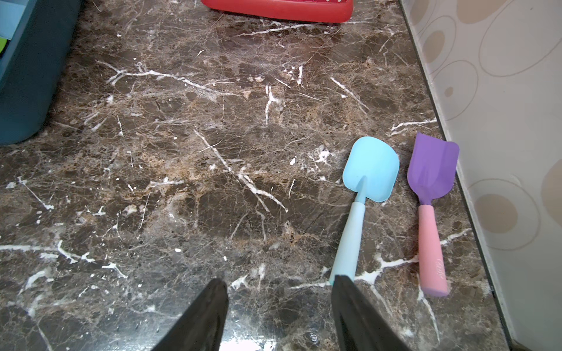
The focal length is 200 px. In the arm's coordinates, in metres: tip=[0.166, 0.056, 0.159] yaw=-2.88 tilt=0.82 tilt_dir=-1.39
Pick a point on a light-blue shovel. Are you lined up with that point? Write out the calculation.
Light-blue shovel: at (371, 168)
Where the gripper would land if lowered straight down: (269, 266)
Gap right in the image ≈ 0.137 m
Gap up in the image ≈ 0.120 m
Image right, in the arm's axes = (cos(yaw), sin(yaw)) = (cos(-2.88), sin(-2.88)) = (-0.966, -0.259)
Image up, in the arm's axes = (-sin(yaw), cos(yaw)) = (0.259, -0.966)
Move = gap right × image right + gap up × image up = 0.137 × (-0.966, -0.259) + 0.120 × (0.259, -0.966) = (-0.101, -0.151) m
Goal = tip + move = (0.166, 0.056) + (-0.101, -0.151) = (0.065, -0.095) m
Length of the move = √((-0.101)² + (-0.151)²) = 0.182 m
Lined up (within 0.02 m)? 0.182 ≥ 0.02, so no
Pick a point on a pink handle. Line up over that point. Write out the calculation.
Pink handle: at (432, 251)
Where the gripper would land if lowered straight down: (269, 266)
Gap right in the image ≈ 0.195 m
Gap up in the image ≈ 0.018 m
Image right, in the arm's axes = (cos(yaw), sin(yaw)) = (cos(-2.88), sin(-2.88)) = (-0.966, -0.259)
Image up, in the arm's axes = (-sin(yaw), cos(yaw)) = (0.259, -0.966)
Move = gap right × image right + gap up × image up = 0.195 × (-0.966, -0.259) + 0.018 × (0.259, -0.966) = (-0.184, -0.068) m
Goal = tip + move = (0.166, 0.056) + (-0.184, -0.068) = (-0.018, -0.012) m
Length of the move = √((-0.184)² + (-0.068)²) = 0.196 m
Already lined up (within 0.02 m)? 0.196 ≥ 0.02, so no
